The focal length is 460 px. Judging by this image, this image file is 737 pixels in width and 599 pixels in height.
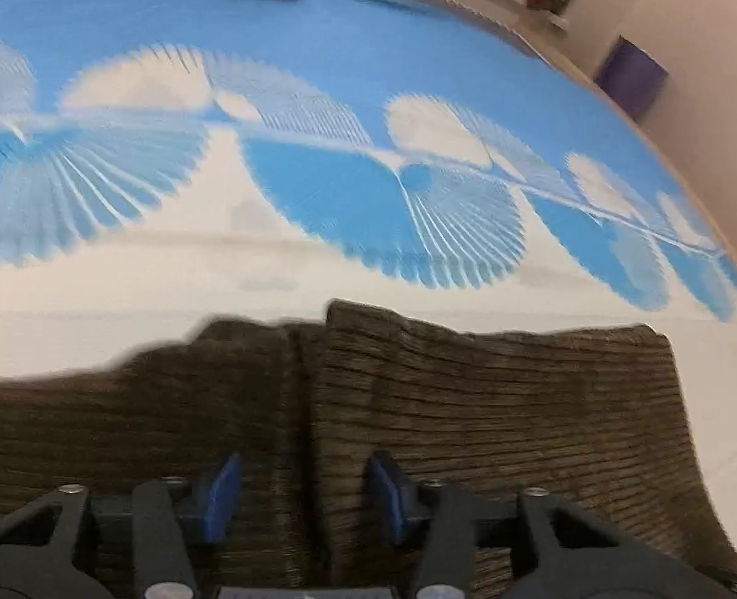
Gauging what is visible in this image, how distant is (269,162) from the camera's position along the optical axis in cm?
31.4

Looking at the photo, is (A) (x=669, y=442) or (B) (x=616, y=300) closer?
(A) (x=669, y=442)

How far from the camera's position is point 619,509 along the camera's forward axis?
20.8cm

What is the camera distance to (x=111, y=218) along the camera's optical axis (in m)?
0.227

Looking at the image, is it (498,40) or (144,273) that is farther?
(498,40)

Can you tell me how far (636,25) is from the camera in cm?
115.4

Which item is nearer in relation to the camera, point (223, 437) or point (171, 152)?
point (223, 437)

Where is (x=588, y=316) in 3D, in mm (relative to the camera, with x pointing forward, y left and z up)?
(362, -188, -11)

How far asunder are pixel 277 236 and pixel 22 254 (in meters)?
0.147

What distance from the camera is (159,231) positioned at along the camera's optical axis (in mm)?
235

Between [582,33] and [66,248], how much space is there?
1.681m

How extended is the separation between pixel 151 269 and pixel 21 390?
0.329 feet

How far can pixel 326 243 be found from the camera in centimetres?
28.1

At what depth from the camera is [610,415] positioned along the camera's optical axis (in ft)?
0.780

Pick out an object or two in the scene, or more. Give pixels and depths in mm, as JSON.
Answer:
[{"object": "purple box", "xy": [631, 75], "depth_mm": 1169}]

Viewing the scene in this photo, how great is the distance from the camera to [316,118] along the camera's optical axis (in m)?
0.385

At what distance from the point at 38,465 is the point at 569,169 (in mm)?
657

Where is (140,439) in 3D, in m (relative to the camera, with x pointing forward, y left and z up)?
(0.141, 0.079, -0.048)
